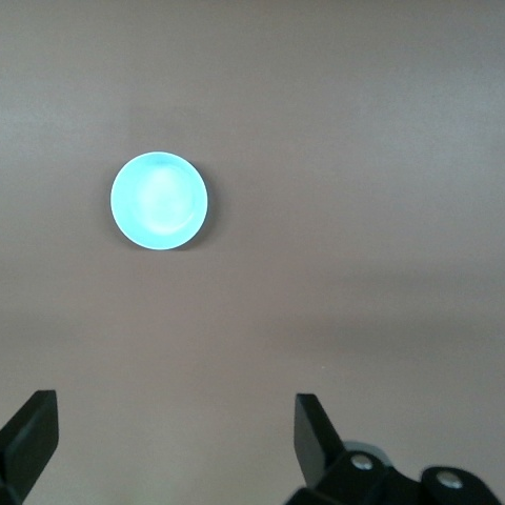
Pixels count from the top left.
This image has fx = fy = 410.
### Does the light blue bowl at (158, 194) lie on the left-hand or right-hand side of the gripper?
Hmm, left.

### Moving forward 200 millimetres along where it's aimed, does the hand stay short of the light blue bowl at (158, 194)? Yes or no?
yes

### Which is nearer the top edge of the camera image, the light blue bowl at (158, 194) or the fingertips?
The light blue bowl at (158, 194) is closer to the top edge than the fingertips.

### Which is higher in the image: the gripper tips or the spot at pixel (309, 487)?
The gripper tips are higher in the image.

